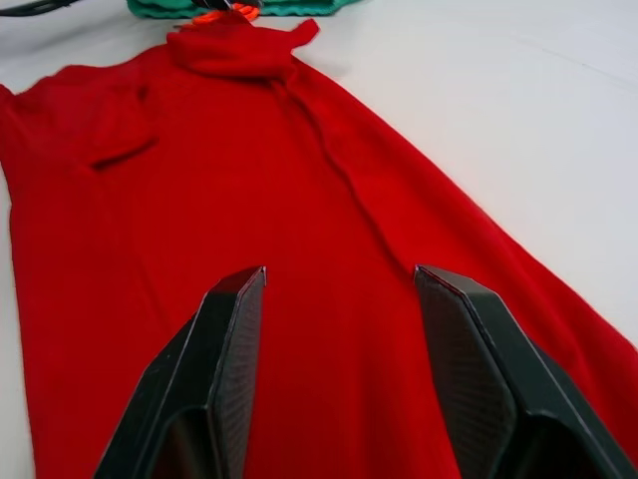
depth of the spot at (402, 127)
a. 0.251 meters b. 0.134 meters
-> a
how far away is the spot at (474, 265) from the camera in this shot
a. 0.172 meters b. 0.289 meters
-> a
In this picture, how far from the camera is the spot at (122, 113)?
a. 0.278 meters b. 0.128 meters
-> a
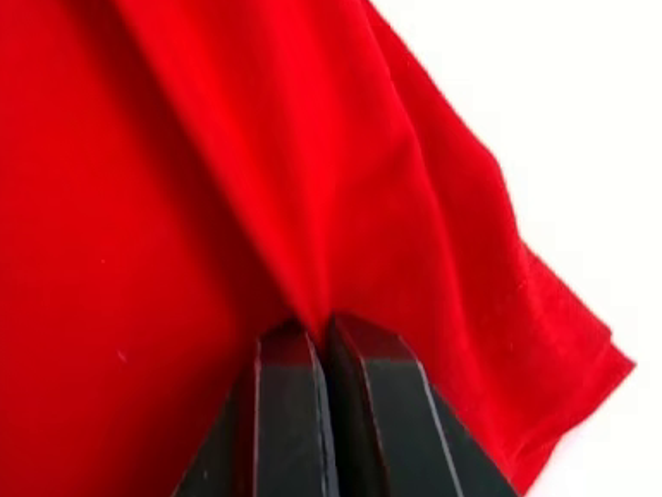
depth of the spot at (301, 172)
a. 0.100 meters b. 0.051 meters
-> a
how far away is the spot at (229, 159) from the camera in this shot
a. 0.097 meters b. 0.043 meters c. 0.064 meters
-> a
In this picture, how far from the camera is the spot at (66, 466)?
a. 0.120 meters b. 0.081 meters
-> b
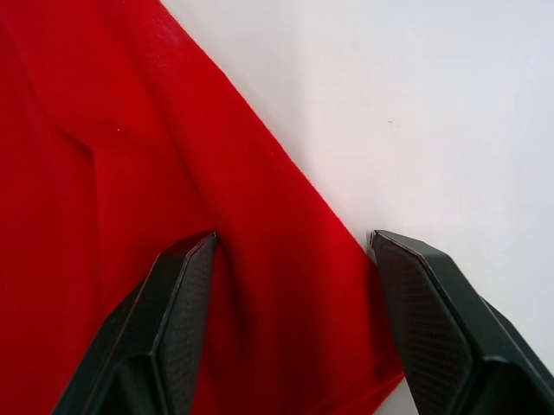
depth of the spot at (325, 387)
a. 0.130 meters b. 0.035 meters c. 0.084 meters d. 0.054 meters
-> c
how far away is the spot at (372, 349) from the camera in this shot
a. 0.043 meters b. 0.087 meters
-> b
In this picture, how far from the camera is the spot at (368, 119)?
a. 0.114 meters b. 0.232 meters c. 0.027 meters d. 0.056 meters
-> a
